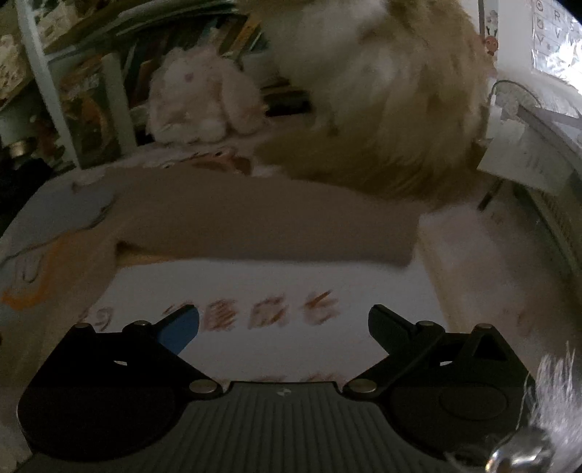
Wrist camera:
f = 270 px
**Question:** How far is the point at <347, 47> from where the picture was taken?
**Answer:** Roughly 0.211 metres

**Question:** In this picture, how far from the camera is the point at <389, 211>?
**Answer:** Roughly 0.241 metres

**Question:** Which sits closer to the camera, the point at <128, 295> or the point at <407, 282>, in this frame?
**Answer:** The point at <407, 282>

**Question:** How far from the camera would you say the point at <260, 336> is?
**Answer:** Roughly 0.181 metres

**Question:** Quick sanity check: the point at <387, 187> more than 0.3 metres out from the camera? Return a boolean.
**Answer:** False

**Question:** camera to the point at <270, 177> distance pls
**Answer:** Roughly 0.302 metres

